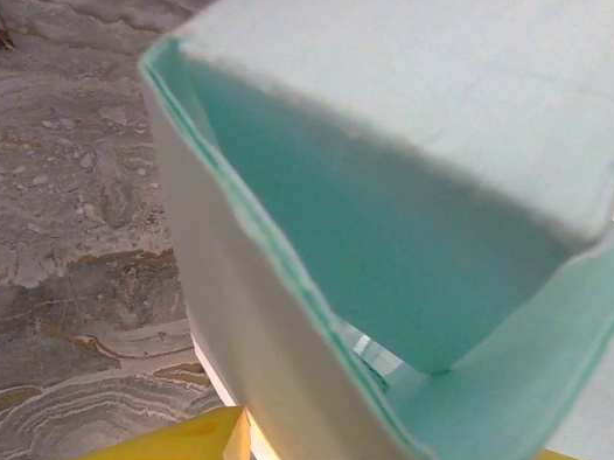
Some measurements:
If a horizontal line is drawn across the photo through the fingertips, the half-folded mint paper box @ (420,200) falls above it.
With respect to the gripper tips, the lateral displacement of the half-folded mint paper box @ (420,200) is 1.3 cm right.
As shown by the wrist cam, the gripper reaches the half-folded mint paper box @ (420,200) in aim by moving up.
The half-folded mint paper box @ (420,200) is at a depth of 5.8 cm.
